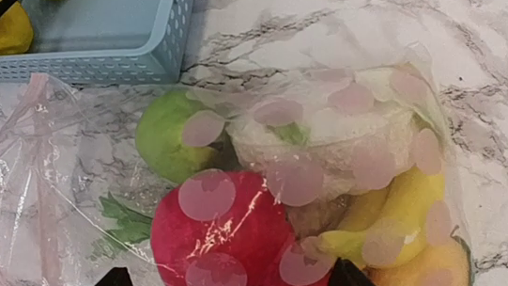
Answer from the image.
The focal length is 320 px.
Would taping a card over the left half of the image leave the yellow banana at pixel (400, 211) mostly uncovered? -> Yes
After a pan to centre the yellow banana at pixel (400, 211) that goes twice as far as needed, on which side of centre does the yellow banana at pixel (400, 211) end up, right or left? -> Left
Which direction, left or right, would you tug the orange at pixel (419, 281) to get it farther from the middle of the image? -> Right
